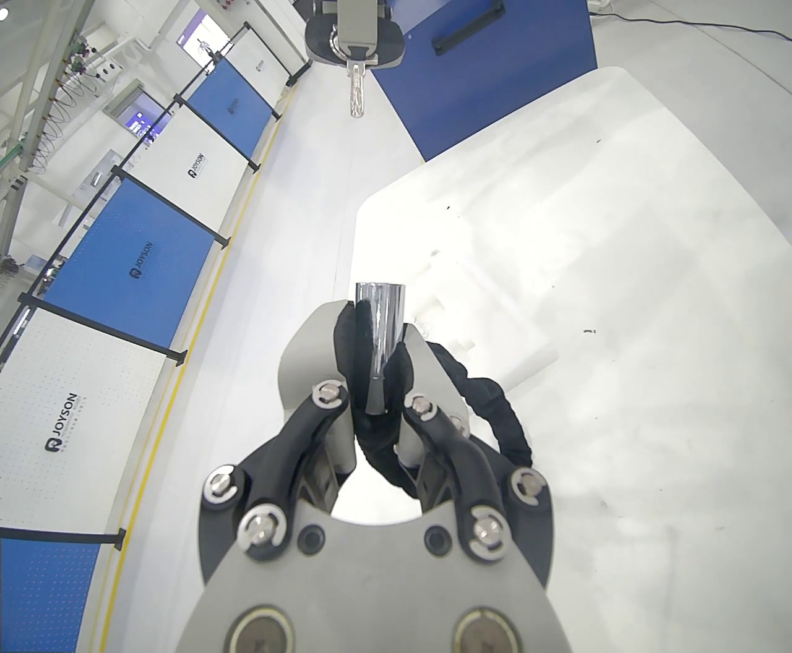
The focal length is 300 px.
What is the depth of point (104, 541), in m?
1.785
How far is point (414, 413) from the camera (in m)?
0.085
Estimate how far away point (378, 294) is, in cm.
10.8
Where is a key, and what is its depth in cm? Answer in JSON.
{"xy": [357, 94], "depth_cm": 16.7}
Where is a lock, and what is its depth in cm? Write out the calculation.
Pixel: (380, 345)
Edge pixels: (380, 283), (380, 414)
Span in pixels = 414 - 283 = 131 px
Actual span ≈ 4.8 cm
Distance from the camera = focal length * actual span / span in pixels = 300 * 4.8 / 131 = 11.0 cm
